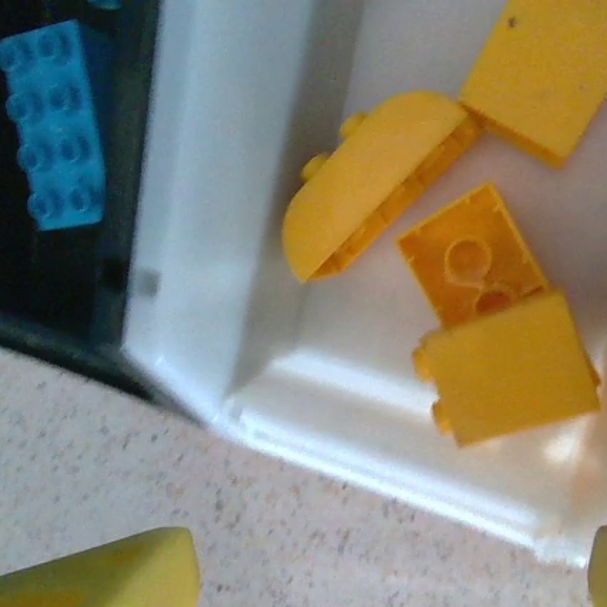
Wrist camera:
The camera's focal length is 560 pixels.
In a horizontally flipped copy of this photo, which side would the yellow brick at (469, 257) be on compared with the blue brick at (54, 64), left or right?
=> Left
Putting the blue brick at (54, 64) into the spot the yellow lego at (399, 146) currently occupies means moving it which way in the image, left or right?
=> Right
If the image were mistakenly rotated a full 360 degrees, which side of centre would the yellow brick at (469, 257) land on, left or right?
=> Right
